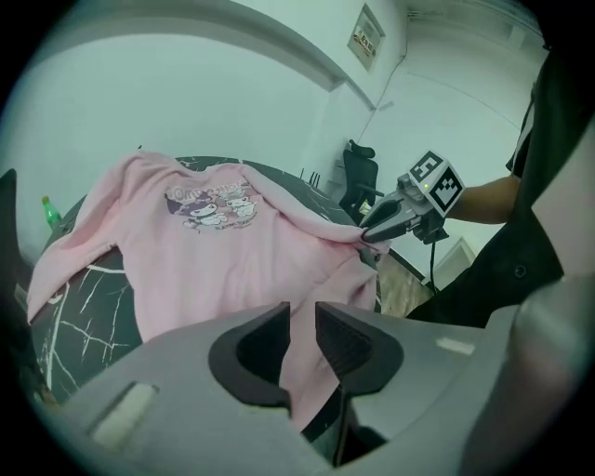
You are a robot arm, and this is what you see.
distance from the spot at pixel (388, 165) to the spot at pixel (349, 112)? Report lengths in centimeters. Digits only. 71.3
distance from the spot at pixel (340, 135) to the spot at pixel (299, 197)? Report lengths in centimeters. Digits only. 127.3
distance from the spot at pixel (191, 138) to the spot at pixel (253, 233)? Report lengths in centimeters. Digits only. 79.8
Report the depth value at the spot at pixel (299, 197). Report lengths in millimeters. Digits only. 414
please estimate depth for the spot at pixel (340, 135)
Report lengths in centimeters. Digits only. 122.5
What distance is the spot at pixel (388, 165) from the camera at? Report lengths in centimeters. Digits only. 135.4
